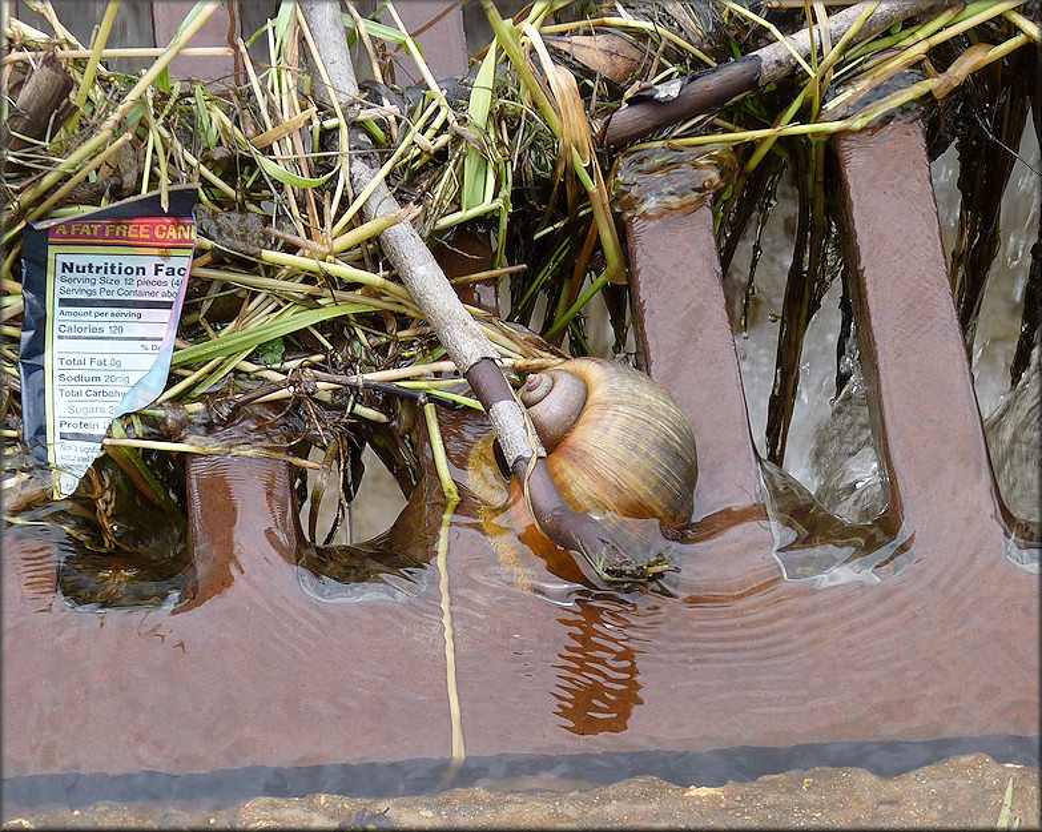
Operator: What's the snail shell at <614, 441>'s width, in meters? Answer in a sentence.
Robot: Edge to edge, the snail shell at <614, 441> spans 0.050 m.
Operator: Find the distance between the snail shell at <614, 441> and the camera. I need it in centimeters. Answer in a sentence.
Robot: The snail shell at <614, 441> is at a depth of 31.3 cm.
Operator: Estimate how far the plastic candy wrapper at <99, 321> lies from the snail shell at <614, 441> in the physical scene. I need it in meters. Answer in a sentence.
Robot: Between the snail shell at <614, 441> and the plastic candy wrapper at <99, 321>, the distance is 0.144 m.
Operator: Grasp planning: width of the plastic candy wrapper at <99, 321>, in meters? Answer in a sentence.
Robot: The plastic candy wrapper at <99, 321> has a width of 0.042 m.
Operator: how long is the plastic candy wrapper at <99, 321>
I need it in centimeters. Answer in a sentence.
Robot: The physical length of the plastic candy wrapper at <99, 321> comes to roughly 8.2 cm.
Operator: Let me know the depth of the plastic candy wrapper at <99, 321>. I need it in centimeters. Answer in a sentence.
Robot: Along the camera's viewing axis, the plastic candy wrapper at <99, 321> is 35.2 cm out.
